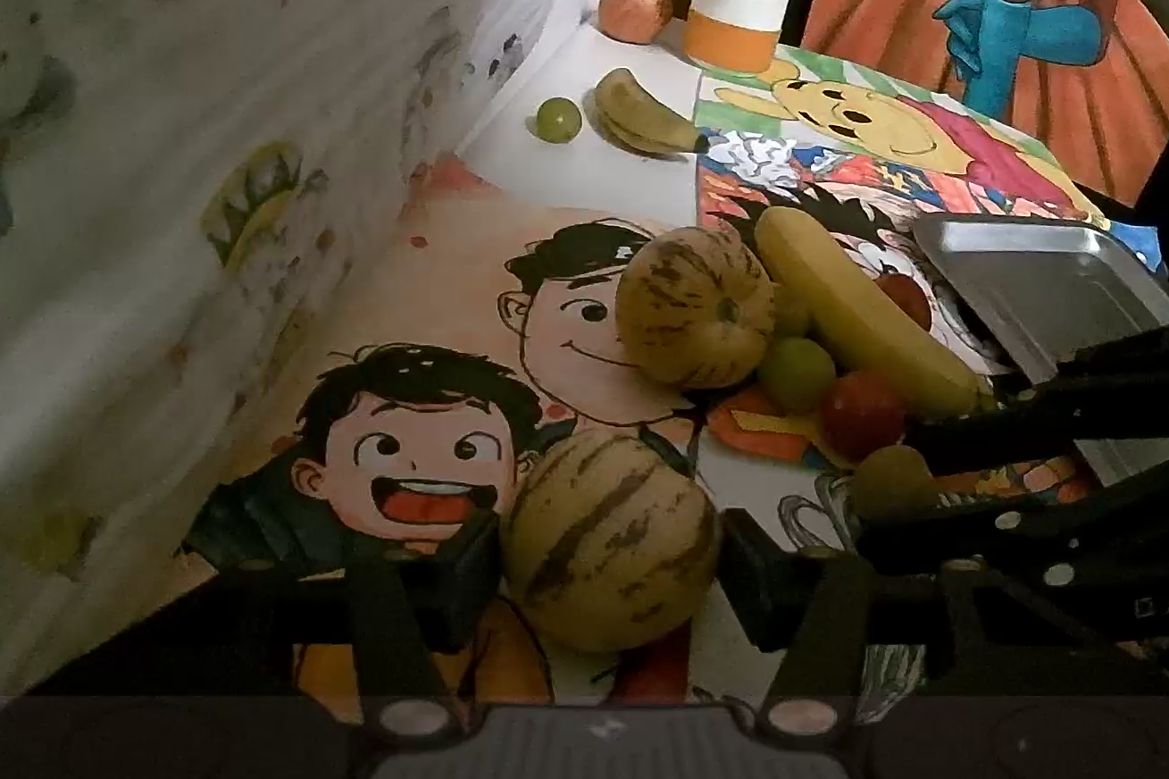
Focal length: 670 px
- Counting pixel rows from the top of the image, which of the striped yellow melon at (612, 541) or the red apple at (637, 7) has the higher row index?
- the striped yellow melon
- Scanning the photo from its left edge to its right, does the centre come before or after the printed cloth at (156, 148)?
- after
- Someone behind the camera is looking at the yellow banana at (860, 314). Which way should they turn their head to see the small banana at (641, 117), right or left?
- left
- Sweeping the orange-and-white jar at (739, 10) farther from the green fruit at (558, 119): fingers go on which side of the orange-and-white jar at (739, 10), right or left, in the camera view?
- left
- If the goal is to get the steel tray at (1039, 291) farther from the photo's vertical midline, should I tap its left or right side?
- left
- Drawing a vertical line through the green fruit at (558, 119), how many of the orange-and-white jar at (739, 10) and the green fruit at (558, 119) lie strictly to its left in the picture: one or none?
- none
